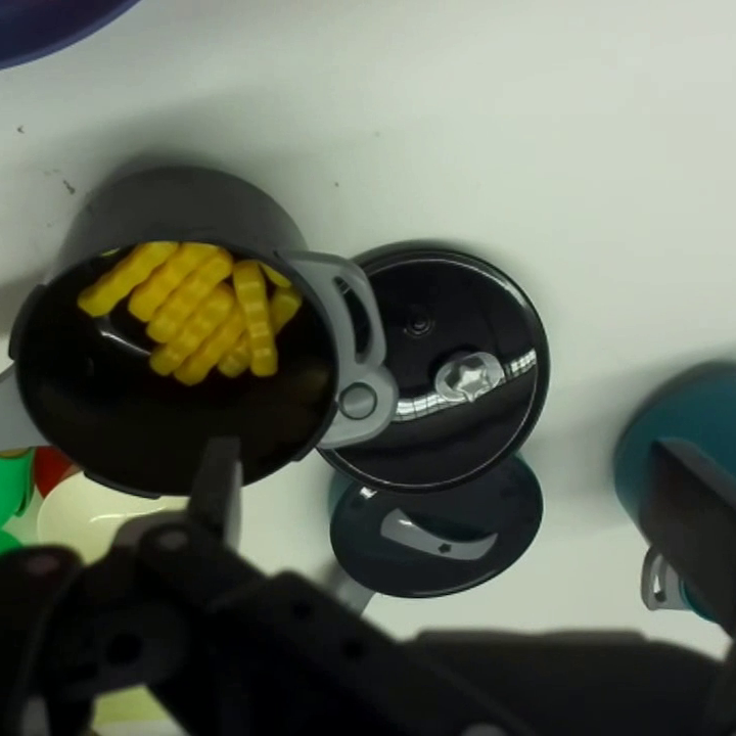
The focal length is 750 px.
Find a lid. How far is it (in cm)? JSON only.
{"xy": [465, 333], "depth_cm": 34.9}
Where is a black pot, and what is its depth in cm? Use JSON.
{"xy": [79, 400], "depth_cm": 31.5}
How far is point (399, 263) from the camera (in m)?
0.334
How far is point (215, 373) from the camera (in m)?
0.349
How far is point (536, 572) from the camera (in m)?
0.478
